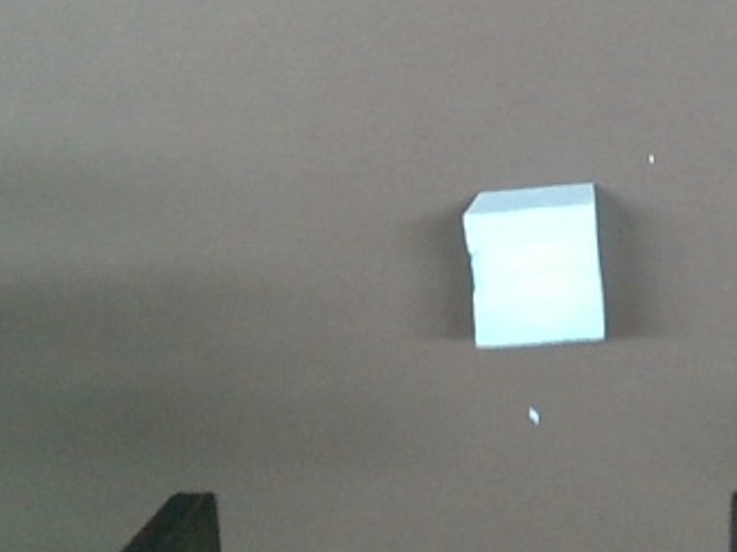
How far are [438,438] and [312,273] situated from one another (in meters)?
0.11

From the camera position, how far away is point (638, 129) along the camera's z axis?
40.9 cm

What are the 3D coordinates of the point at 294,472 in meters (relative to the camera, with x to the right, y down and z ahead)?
(-0.038, 0.107, 0.500)

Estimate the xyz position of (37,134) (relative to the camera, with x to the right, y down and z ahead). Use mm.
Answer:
(-167, -74, 476)

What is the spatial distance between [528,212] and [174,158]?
7.56 inches

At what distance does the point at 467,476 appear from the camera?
1.573 ft

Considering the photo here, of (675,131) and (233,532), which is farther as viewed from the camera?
(233,532)

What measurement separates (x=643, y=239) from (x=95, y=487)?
0.33m

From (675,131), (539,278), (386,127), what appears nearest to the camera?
(539,278)

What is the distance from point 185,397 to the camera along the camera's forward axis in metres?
0.50

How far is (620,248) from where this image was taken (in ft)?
1.40

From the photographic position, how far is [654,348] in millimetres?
438

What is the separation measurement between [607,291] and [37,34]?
31.5 centimetres

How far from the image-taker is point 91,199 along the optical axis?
1.573 ft

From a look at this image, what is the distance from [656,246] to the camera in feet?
1.39

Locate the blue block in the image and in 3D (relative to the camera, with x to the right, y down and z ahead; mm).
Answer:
[535,266], at (73, -4, 378)

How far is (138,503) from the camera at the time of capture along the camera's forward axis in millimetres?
526

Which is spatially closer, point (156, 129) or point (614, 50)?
point (614, 50)
